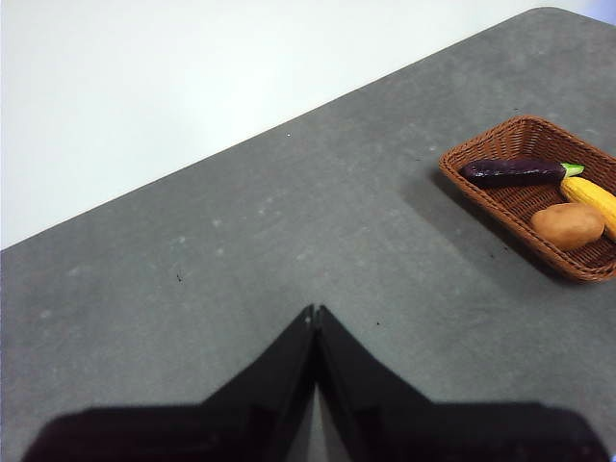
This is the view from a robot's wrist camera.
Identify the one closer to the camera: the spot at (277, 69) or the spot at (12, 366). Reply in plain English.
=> Depth-wise, of the spot at (277, 69) and the spot at (12, 366), the nearer is the spot at (12, 366).
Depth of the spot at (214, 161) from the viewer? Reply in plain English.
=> The z-distance from the camera to the spot at (214, 161) is 0.888 meters.
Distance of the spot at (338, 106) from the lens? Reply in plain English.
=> The camera is separated from the spot at (338, 106) by 0.938 meters.
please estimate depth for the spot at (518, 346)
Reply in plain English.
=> Along the camera's viewing axis, the spot at (518, 346) is 0.524 meters out.
